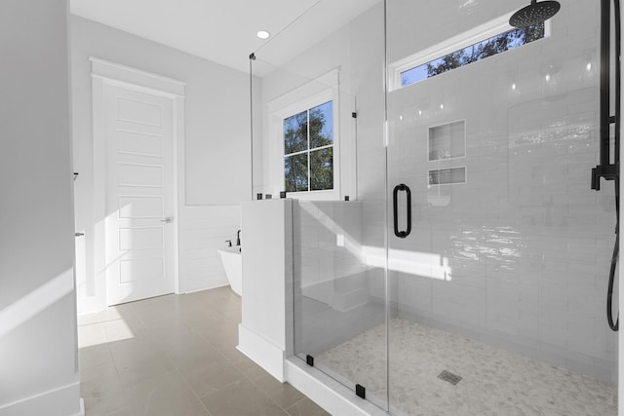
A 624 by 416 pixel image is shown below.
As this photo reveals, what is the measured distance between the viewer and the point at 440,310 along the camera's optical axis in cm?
221

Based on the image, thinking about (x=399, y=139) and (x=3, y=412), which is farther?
(x=399, y=139)

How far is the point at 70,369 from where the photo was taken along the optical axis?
151cm

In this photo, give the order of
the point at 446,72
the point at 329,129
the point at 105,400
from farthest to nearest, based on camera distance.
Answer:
the point at 329,129, the point at 446,72, the point at 105,400

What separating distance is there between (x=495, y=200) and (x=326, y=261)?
1238 millimetres

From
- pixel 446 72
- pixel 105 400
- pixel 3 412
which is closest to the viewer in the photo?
pixel 3 412

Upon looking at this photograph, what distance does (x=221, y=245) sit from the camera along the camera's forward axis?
13.1 ft

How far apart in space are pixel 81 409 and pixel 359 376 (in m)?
1.49

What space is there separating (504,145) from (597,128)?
45 centimetres

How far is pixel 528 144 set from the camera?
1873 millimetres

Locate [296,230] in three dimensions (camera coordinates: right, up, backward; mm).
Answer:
(-101, -150, -1977)

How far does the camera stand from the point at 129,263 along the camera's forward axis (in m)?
3.31

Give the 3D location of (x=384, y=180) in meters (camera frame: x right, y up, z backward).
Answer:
(0.59, 0.22, -2.38)

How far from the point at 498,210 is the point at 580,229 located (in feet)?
1.39

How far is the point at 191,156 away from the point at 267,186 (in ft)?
6.00

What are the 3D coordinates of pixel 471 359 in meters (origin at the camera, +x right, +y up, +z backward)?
(1.03, -0.98, -1.90)

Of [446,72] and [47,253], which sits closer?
[47,253]

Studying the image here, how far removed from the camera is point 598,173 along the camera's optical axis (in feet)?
5.03

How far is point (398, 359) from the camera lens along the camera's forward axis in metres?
1.89

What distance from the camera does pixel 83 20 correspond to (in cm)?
299

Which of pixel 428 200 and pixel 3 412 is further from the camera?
pixel 428 200

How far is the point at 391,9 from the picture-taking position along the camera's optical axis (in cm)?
235

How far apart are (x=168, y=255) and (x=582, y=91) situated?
13.2 feet
